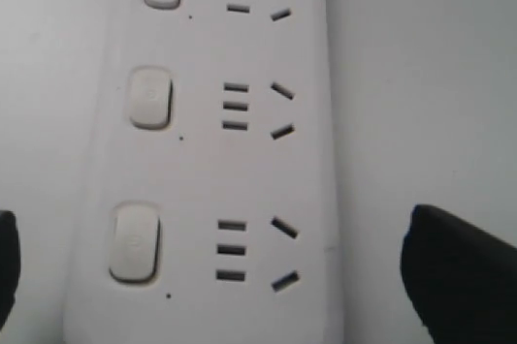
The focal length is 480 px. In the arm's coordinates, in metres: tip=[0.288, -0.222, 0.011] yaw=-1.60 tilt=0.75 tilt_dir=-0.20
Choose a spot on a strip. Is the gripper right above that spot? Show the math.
Strip: at (220, 166)
Spot straight below the gripper: (214, 261)
Gap right in the image ≈ 0.002 m
Gap up in the image ≈ 0.025 m
Image right, in the arm's axes = (cos(yaw), sin(yaw)) = (cos(-1.60), sin(-1.60)) = (-0.029, -1.000)
Image up, in the arm's axes = (-sin(yaw), cos(yaw)) = (1.000, -0.029)
Move = gap right × image right + gap up × image up = 0.002 × (-0.029, -1.000) + 0.025 × (1.000, -0.029) = (0.025, -0.003) m
Goal = tip + move = (0.288, -0.222) + (0.025, -0.003) = (0.313, -0.225) m
Distance to move = √(0.025² + (-0.003)²) = 0.025 m
Lined up (within 0.02 m)? 0.025 ≥ 0.02, so no
